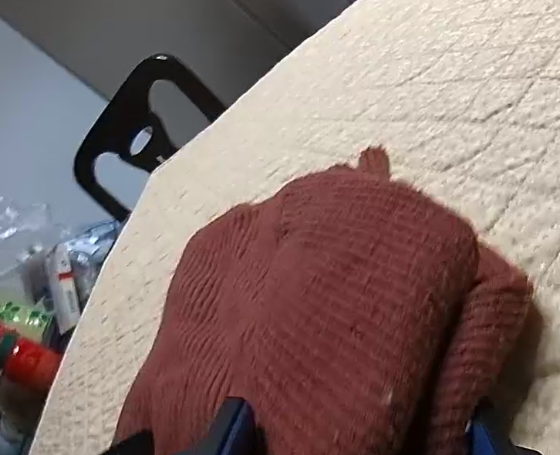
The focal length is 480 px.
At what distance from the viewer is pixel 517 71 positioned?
0.20 metres

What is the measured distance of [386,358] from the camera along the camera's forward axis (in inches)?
4.16

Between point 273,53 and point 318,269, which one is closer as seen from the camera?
point 318,269

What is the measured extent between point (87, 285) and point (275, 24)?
2.547ft

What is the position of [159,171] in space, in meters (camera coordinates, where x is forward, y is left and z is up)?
(0.867, 0.227, 0.107)

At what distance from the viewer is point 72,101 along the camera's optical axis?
1.34m

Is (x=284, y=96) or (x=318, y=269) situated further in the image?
(x=284, y=96)

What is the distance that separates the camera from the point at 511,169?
16.2 cm

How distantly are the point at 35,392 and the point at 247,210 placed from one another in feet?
1.80

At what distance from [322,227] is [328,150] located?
0.16m

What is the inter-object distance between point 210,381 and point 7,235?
63.5cm

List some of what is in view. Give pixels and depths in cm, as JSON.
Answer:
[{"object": "garment", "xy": [325, 358], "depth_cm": 11.7}]

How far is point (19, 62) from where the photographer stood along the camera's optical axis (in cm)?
125.1

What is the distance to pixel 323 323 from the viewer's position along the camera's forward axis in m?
0.12

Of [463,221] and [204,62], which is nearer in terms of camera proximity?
[463,221]

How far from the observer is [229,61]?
1228mm

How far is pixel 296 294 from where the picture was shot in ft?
0.47

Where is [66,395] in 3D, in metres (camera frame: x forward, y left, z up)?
(0.509, 0.266, -0.192)
